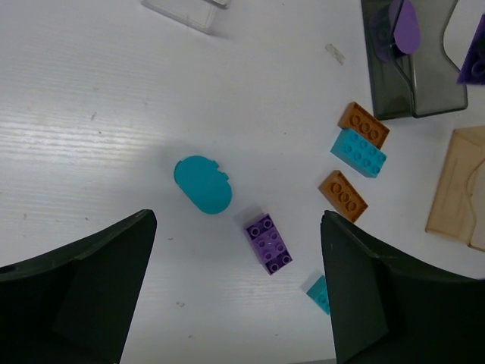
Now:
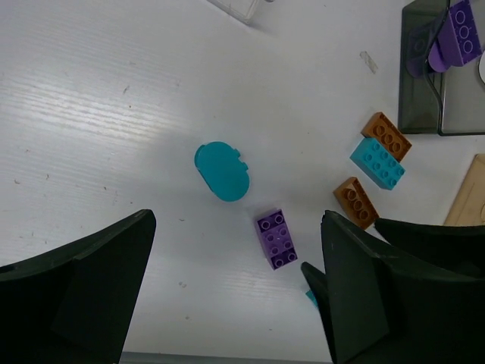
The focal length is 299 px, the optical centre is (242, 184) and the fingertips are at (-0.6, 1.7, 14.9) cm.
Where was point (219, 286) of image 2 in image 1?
[218, 299]
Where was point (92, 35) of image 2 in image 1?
[50, 65]
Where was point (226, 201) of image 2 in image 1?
[210, 214]
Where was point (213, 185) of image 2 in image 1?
[196, 200]
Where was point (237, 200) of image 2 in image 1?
[222, 211]
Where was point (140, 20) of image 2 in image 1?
[97, 44]
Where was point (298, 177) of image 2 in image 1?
[282, 178]
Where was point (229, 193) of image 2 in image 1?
[213, 206]
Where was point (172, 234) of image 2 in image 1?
[163, 255]
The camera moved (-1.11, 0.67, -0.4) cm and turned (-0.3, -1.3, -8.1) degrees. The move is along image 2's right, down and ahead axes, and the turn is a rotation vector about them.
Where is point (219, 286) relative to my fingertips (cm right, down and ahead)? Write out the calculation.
In image 1: (218, 299)
Lens distortion: small
Corrected for the turn = (218, 299) rotated by (0.3, 1.3, 8.1) degrees = (209, 293)
Parallax in x = 209 - 219 = -10 px
Pixels from centre = 209 - 242 = -33 px
Depth = (focal length * move right - pixels from centre * move ahead) / parallax = (299 * (-1.11) - (-33) * (-0.4)) / (-10) = (-331.89 - 13.2) / (-10) = -345.09 / (-10) = 34.5 cm
Right of the camera = (x - centre x) * depth / focal length = (219 - 242) * 34.5 / 299 = -2.7 cm
Down from the camera = (y - centre y) * depth / focal length = (286 - 184) * 34.5 / 299 = 11.8 cm
From the fingertips = (right, down, depth) - fingertips = (-2.7, 11.8, 34.5) - (-0.6, 1.7, 14.9) = (-2.1, 10.1, 19.6) cm
Would the fingertips close on that exact spot? no
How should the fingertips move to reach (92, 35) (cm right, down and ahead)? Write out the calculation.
In image 1: (50, 65)
Lens distortion: small
Corrected for the turn = (50, 65) rotated by (0.3, 1.3, 8.1) degrees = (77, 40)
Parallax in x = 77 - 92 = -15 px
Pixels from centre = 77 - 242 = -165 px
Depth = (focal length * move right - pixels from centre * move ahead) / parallax = (299 * (-1.11) - (-165) * (-0.4)) / (-15) = (-331.89 - 66) / (-15) = -397.89 / (-15) = 26.5 cm
Right of the camera: about -13.5 cm
Down from the camera: about -13.4 cm
From the fingertips = (right, down, depth) - fingertips = (-13.5, -13.4, 26.5) - (-0.6, 1.7, 14.9) = (-12.9, -15.1, 11.6) cm
Would the fingertips close on that exact spot? no
